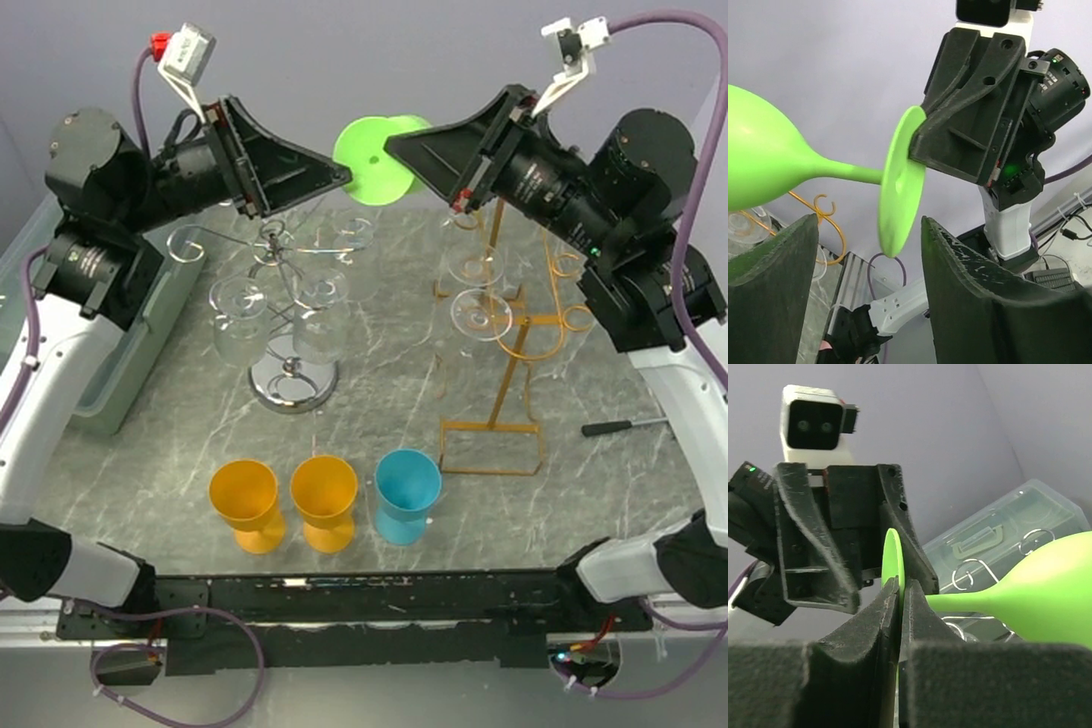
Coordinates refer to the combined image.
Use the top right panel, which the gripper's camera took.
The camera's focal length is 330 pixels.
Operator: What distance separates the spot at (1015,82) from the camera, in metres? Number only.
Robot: 0.242
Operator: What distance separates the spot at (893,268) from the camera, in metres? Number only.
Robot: 0.975
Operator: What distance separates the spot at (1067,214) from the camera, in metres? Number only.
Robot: 0.811
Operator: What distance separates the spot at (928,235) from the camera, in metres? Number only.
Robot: 0.125
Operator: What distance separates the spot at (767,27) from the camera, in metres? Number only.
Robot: 0.652
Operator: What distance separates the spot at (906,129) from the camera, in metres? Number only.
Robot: 0.160
